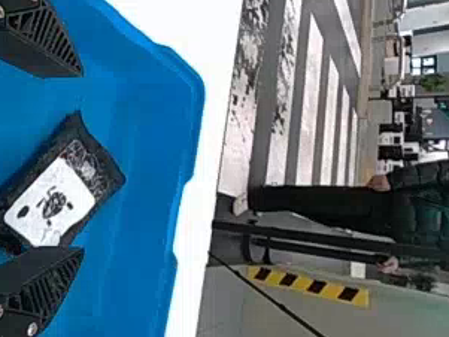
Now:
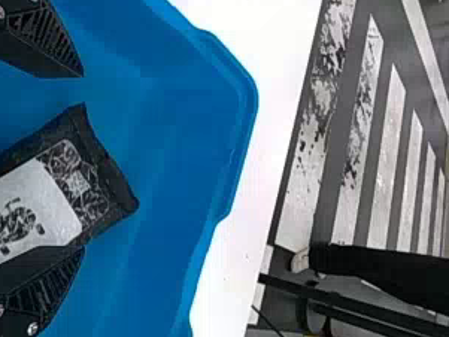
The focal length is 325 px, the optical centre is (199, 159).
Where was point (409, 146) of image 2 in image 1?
[327, 91]
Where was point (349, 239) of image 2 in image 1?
[281, 179]
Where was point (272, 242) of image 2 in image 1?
[217, 191]
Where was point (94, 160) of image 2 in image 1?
[92, 150]
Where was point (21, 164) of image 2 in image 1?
[52, 162]
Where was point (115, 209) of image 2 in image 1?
[113, 184]
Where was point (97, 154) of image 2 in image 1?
[94, 146]
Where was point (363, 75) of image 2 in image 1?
[285, 26]
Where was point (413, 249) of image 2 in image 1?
[334, 181]
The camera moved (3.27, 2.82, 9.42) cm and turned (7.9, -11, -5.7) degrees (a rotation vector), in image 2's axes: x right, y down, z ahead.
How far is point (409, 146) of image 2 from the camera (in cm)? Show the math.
In image 1: (327, 91)
Lens distortion: small
Corrected for the turn = (327, 91) rotated by (-7.9, 11, 5.7) degrees = (408, 150)
Shift in y = 150 − 146 = 4 px, too small to triangulate
Depth ≈ 379.8 cm
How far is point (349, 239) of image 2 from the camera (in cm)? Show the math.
In image 1: (281, 179)
Lens distortion: small
Corrected for the turn = (281, 179) rotated by (-7.9, 11, 5.7) degrees = (349, 240)
Shift in y = 240 − 239 = 1 px, too small to triangulate
Depth ≈ 255.2 cm
